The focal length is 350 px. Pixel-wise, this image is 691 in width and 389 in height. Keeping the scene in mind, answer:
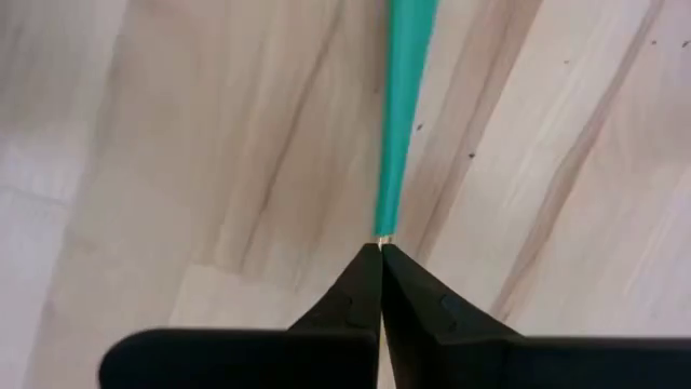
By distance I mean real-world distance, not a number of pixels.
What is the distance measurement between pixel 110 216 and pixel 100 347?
5.6cm

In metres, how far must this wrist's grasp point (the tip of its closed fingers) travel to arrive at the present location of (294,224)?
0.04

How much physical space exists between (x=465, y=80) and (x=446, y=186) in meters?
0.04

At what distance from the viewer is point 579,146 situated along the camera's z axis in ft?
0.47

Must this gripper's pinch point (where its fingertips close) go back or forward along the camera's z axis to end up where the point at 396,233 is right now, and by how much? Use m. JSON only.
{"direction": "forward", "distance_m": 0.035}

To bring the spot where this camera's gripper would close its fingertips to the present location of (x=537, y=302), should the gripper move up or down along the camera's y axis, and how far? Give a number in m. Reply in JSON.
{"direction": "down", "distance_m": 0.029}

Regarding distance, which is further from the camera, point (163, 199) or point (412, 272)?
point (163, 199)

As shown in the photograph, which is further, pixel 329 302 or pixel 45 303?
pixel 45 303

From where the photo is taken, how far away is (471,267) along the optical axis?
0.15 meters

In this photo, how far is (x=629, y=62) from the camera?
0.14m

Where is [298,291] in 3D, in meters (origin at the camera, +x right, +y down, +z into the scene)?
(-0.020, 0.039, 0.145)

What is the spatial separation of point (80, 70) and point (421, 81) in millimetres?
122

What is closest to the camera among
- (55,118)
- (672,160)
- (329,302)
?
(329,302)

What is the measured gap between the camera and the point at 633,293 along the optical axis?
0.527 feet

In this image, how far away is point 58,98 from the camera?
0.402ft

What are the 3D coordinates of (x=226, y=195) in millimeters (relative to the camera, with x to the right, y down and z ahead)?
(-46, -1, 134)

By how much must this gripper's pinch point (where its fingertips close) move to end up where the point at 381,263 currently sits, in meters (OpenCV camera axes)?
(-0.002, -0.002, -0.019)

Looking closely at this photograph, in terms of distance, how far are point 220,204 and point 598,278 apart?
16.8cm

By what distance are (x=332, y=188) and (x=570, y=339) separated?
4.25 inches

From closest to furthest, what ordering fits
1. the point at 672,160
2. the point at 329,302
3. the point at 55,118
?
the point at 329,302, the point at 55,118, the point at 672,160

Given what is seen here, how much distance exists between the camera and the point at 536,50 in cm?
13.4

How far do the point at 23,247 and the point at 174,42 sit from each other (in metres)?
0.10

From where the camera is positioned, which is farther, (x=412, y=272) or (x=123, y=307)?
(x=123, y=307)

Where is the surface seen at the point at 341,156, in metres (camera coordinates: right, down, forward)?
(-0.002, -0.016, 0.136)

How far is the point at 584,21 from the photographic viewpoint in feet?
0.44

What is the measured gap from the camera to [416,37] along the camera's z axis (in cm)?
12.7

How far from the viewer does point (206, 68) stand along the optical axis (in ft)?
0.41
